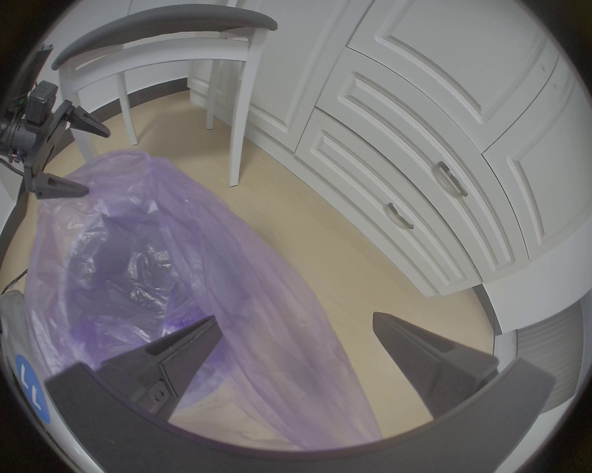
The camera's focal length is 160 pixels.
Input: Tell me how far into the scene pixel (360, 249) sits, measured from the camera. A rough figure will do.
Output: Around 538 mm.
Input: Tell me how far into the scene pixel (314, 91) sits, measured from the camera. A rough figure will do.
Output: Around 343 mm.
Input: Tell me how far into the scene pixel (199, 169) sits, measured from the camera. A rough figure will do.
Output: Around 463 mm.
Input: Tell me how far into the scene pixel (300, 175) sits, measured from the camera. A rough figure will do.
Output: Around 577 mm.
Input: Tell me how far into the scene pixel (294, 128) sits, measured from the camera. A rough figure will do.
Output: Around 457 mm.
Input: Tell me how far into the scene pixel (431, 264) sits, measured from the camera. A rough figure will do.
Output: Around 447 mm.
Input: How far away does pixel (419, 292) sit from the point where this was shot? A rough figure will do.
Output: Around 556 mm.
